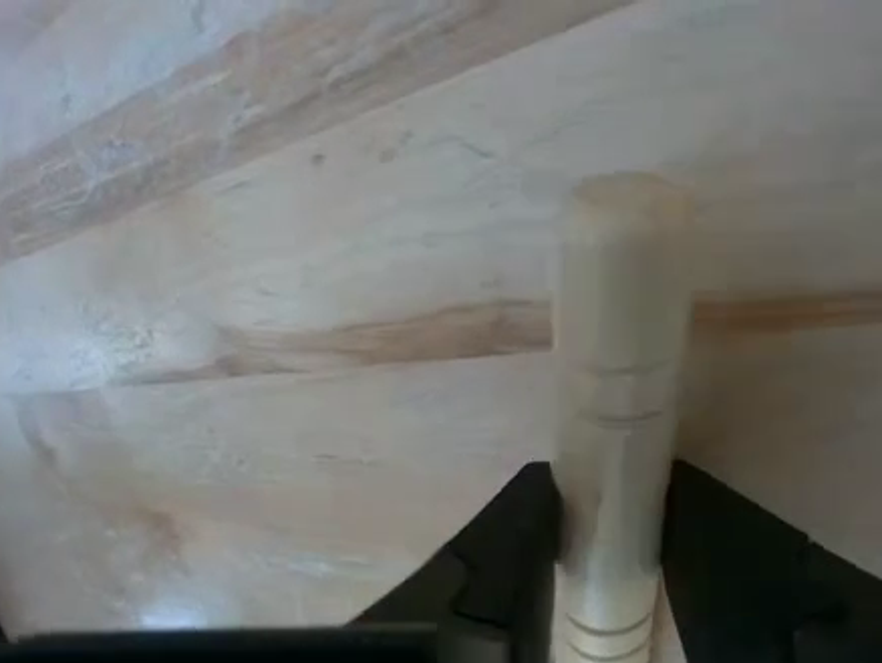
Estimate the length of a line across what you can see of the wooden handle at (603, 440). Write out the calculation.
Actual span ~ 1.7 cm
Edge pixels: (556, 435), (672, 448)
Span in the image = sqrt((672 - 556)**2 + (448 - 435)**2) = 117 px
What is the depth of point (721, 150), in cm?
8.8
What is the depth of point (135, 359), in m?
0.194
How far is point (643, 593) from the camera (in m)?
0.104
